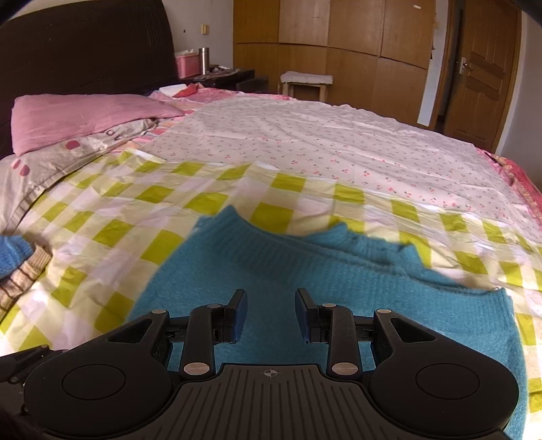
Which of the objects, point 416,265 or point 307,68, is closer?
point 416,265

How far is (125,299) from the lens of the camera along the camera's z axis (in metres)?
0.254

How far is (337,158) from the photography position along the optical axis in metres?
0.550

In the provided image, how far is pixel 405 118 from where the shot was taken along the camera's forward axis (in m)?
1.758

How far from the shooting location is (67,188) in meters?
0.434

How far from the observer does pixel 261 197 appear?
0.413 meters

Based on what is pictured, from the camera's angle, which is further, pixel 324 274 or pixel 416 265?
pixel 416 265

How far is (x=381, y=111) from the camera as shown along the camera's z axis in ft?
5.881

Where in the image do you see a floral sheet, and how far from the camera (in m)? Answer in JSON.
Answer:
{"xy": [322, 141], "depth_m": 0.645}

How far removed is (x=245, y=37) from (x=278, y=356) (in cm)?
238.7

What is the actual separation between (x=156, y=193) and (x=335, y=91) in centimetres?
192.2

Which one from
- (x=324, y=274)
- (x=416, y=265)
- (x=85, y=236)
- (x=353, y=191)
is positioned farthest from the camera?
(x=353, y=191)

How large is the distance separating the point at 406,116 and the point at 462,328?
2104mm

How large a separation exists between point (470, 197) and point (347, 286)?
1.607 ft

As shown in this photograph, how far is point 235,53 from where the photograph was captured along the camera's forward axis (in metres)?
1.849

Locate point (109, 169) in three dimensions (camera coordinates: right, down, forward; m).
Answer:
(-0.385, -0.154, 0.501)

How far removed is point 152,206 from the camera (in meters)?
0.388

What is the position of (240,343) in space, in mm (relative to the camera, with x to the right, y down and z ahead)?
(-27, 95, 205)
